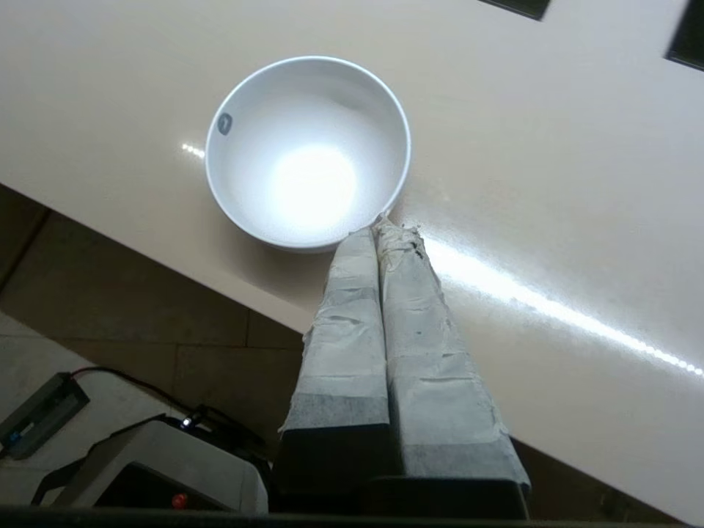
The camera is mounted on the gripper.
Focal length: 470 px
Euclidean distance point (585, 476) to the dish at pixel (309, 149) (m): 0.26
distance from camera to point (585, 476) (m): 0.29
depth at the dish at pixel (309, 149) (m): 0.31
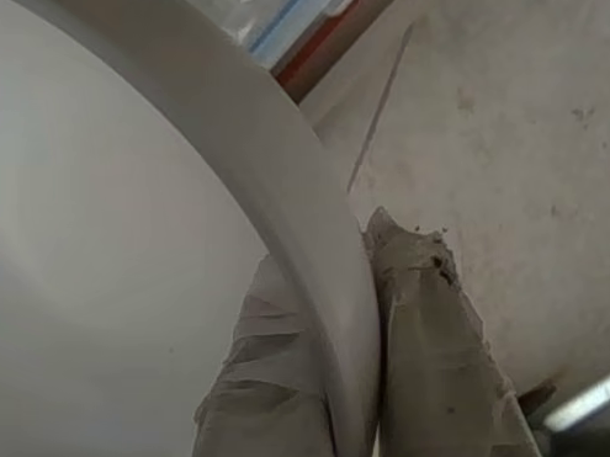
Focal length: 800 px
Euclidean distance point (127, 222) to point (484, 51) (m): 0.54
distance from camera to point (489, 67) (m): 0.66
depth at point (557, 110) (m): 0.65
